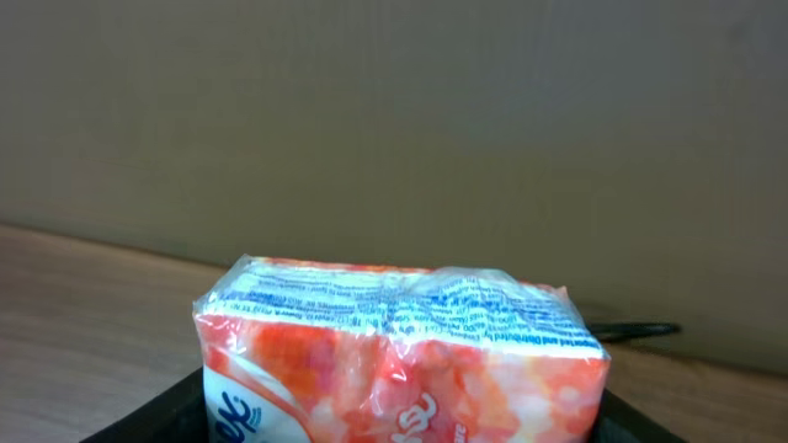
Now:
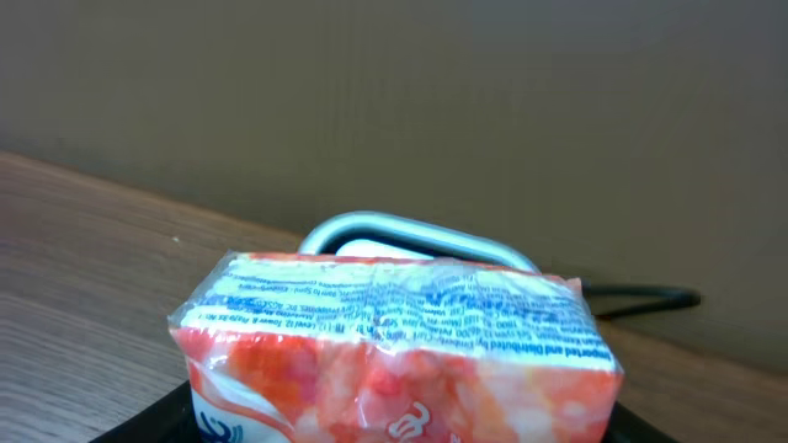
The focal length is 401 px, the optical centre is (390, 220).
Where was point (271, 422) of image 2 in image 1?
moved
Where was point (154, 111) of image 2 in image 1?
[225, 207]
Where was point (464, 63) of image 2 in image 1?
[468, 161]
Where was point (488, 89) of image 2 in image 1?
[489, 177]
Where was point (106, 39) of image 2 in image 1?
[185, 162]
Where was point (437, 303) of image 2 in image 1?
on the gripper
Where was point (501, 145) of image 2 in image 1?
[507, 216]
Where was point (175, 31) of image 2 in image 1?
[239, 153]
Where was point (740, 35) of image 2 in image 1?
[678, 131]
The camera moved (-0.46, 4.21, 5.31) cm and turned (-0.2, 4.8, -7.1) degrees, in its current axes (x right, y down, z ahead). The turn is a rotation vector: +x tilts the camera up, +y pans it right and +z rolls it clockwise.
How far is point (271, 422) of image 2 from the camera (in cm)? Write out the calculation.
Same point in image 1: it moved, so can't triangulate
Depth by eye ~ 6.4 cm
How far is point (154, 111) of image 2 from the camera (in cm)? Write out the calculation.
Same point in image 1: (225, 207)
Lens distortion: small
Corrected for the turn = (225, 207) rotated by (0.2, -4.8, 7.1) degrees = (187, 182)
Shift in y = 182 - 111 = 71 px
Pixels from centre = 182 - 220 = -38 px
Depth = (focal length * move down - pixels from centre * move ahead) / shift = (401 * 4.21 - (-38) * 5.31) / 71 = (1688.21 - (-201.78)) / 71 = 1889.99 / 71 = 26.6 cm
